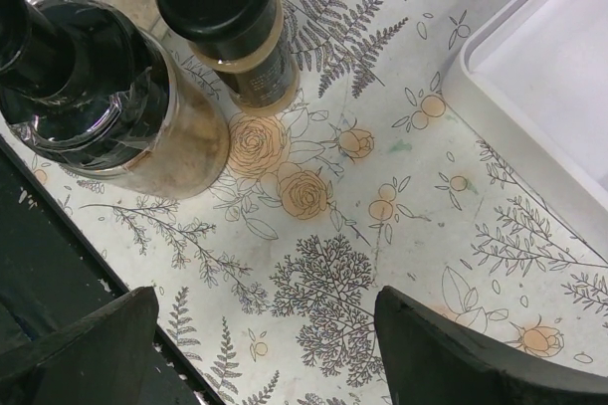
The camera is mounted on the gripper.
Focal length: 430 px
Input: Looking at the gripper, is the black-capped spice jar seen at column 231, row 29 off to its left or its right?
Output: Left.
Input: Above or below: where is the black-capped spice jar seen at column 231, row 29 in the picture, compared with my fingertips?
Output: Above.
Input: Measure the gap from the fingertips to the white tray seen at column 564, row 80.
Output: About 192 mm.
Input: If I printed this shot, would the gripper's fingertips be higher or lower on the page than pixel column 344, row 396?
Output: Higher.
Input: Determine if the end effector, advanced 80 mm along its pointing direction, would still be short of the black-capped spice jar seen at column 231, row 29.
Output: No.
